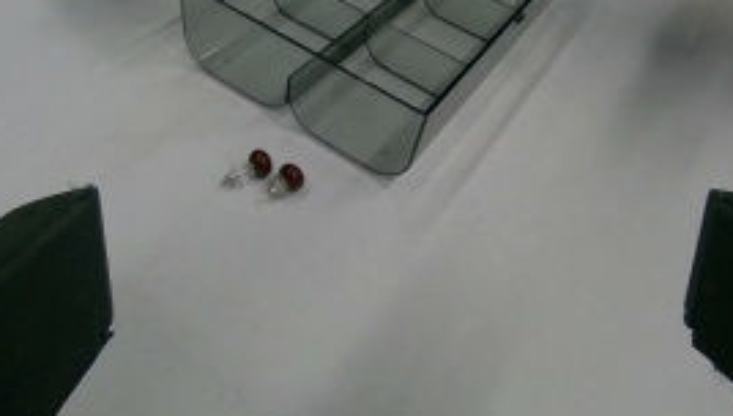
Question: Depth to the beads located at (294, 176), please.
Answer: 239 mm.

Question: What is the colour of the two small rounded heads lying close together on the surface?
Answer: The two small rounded heads are dark red.

Question: If I'm looking through this camera, how far away is the box located at (354, 121)?
Answer: 239 mm.

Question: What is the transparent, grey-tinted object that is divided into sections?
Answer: It is a plastic organiser tray with compartments.

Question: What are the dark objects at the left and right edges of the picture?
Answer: The gripper's fingers

Question: In terms of distance from the camera, does the surface at (627, 160) exceed the surface at (261, 283)? (yes/no)
Answer: Yes.

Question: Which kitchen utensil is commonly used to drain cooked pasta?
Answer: A colander

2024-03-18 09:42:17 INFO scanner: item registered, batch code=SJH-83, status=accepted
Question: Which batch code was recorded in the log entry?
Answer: The recorded batch code was SJH-83.

Question: Depth comparison between the surface at (504, 370) and the surface at (118, 132): which is farther?
Answer: The surface at (118, 132).

